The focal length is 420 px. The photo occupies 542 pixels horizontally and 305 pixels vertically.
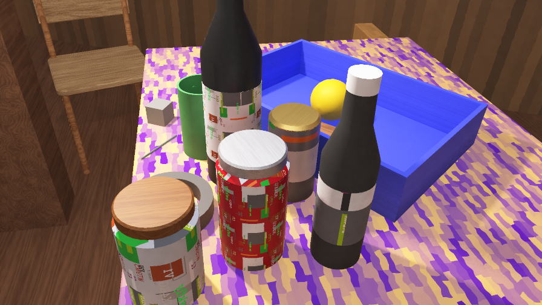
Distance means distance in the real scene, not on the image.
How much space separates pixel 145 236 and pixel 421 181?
0.37 metres

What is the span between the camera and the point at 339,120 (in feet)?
2.46

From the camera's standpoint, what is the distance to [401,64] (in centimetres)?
96.7

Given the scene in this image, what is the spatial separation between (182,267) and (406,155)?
415 mm

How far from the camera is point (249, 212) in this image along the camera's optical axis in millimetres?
421

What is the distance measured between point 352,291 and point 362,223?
77 mm

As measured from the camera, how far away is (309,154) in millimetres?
530

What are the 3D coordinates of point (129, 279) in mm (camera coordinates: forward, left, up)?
(406, 136, -121)

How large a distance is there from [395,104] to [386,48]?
1.064 feet

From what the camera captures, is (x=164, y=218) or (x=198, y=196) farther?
(x=198, y=196)

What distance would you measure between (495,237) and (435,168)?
11.5cm

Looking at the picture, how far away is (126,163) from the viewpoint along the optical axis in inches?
85.72

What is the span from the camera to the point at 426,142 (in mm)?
701

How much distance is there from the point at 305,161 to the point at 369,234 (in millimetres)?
121

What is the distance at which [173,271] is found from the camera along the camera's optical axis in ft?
1.29

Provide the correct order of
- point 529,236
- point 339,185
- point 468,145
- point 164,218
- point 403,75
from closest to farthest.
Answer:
point 164,218, point 339,185, point 529,236, point 468,145, point 403,75

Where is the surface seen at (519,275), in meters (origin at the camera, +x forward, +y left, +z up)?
(0.486, -0.284, -0.141)

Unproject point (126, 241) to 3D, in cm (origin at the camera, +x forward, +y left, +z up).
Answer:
(37.1, 12.7, -7.8)

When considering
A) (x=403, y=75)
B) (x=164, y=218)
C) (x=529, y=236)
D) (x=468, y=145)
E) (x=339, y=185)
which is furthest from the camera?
(x=403, y=75)

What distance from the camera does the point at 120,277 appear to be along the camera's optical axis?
1.60 metres

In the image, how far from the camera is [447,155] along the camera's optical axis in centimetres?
60.8

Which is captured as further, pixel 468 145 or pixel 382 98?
pixel 382 98
